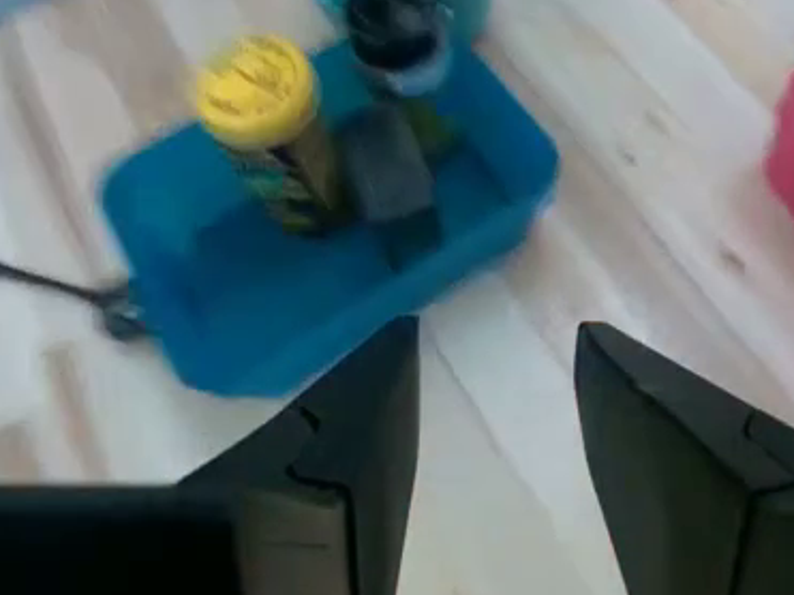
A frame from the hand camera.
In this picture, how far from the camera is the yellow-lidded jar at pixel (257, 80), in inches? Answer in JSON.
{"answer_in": 11.0}
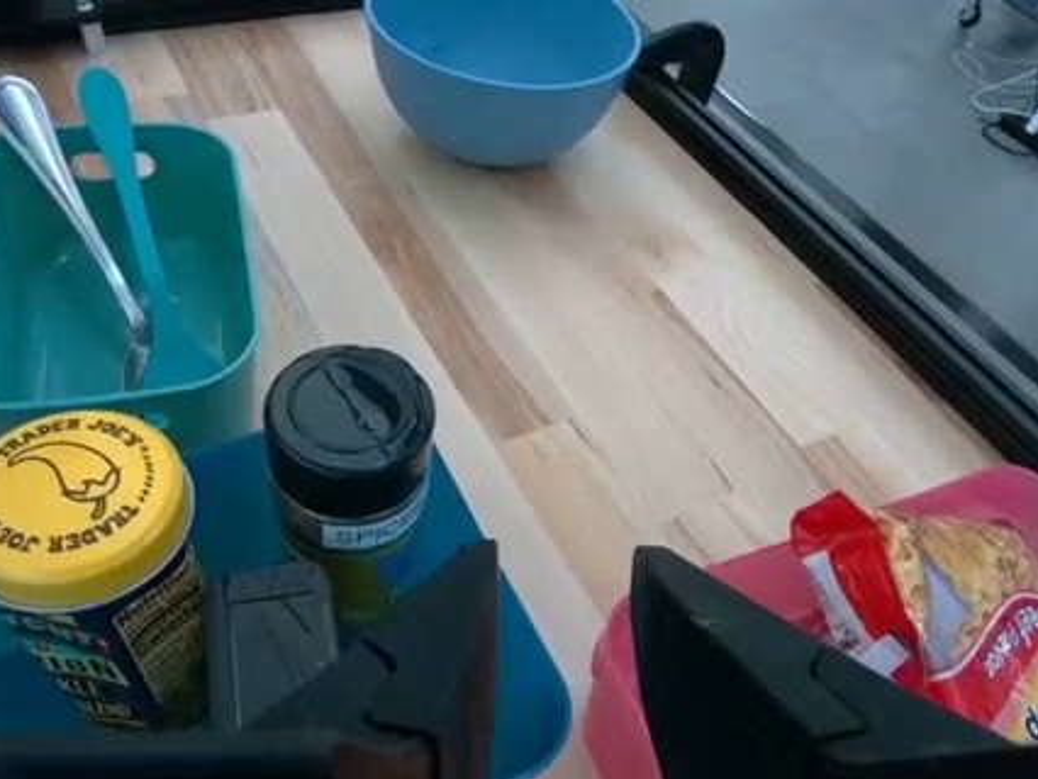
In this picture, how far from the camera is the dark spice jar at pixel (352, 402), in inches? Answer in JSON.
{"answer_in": 8.1}
